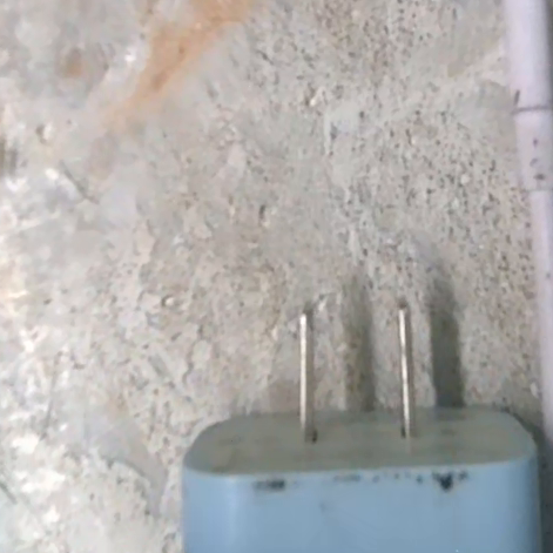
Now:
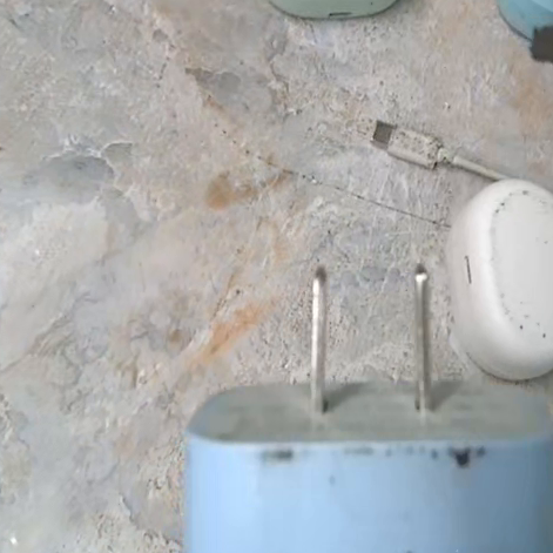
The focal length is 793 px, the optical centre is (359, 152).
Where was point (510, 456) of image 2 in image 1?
moved
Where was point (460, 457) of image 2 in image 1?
moved
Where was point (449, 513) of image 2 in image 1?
moved
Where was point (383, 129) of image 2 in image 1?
out of view
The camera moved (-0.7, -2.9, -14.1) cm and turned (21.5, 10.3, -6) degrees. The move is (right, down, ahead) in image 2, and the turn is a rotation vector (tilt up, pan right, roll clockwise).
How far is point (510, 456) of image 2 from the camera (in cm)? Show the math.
Same point in image 1: it moved, so can't triangulate
Estimated depth ≈ 8.7 cm
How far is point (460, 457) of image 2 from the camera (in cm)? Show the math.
Same point in image 1: it moved, so can't triangulate
Estimated depth ≈ 8.4 cm
